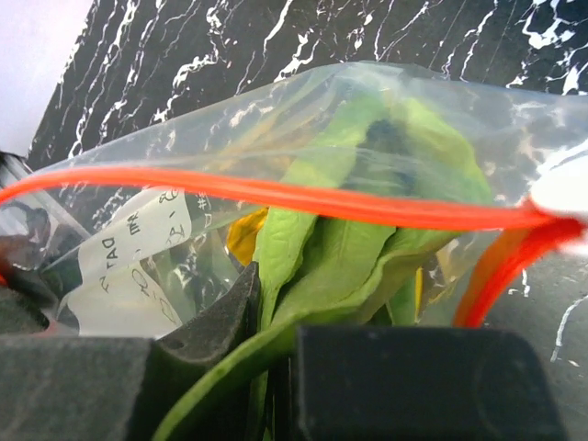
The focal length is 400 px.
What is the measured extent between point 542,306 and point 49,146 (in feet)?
1.996

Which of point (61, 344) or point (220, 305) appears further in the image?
point (220, 305)

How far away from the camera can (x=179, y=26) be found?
45.7 cm

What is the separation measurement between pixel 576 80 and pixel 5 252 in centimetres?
30.7

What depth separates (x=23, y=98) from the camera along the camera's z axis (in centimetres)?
58.5

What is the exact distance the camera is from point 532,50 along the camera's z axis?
0.266 meters

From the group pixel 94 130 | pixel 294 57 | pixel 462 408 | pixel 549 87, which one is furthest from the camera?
pixel 94 130

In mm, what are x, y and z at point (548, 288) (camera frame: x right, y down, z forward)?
(153, 41, 237)

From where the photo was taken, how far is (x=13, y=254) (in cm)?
9.4

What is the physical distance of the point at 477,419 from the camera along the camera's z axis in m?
0.030

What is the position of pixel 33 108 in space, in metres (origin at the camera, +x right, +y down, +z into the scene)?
(-0.390, -0.167, 0.592)

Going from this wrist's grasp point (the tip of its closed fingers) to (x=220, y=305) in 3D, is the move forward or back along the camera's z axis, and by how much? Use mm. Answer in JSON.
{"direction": "back", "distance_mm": 51}

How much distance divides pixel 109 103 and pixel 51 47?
0.603ft

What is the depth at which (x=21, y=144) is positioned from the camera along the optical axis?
0.602 metres

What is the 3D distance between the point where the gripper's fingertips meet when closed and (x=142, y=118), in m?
0.379

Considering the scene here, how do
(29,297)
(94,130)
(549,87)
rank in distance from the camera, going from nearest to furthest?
(29,297), (549,87), (94,130)

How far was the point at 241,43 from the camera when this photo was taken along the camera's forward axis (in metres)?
0.403

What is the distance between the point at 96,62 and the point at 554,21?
1.708 feet

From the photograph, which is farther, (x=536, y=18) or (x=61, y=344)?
(x=536, y=18)

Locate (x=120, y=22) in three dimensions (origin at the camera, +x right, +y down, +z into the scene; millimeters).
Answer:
(-227, -259, 520)

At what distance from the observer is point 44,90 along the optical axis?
1.924 feet

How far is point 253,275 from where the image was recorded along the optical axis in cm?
12.5

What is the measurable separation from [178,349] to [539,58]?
0.971 feet

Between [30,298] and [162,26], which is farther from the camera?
[162,26]

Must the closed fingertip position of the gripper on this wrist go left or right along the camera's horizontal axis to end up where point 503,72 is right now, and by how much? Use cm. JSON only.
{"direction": "right", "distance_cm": 15.3}

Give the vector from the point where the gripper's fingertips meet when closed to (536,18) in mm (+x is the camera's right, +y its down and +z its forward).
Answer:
(172, -155, 119)

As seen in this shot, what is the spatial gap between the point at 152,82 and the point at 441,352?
0.497 meters
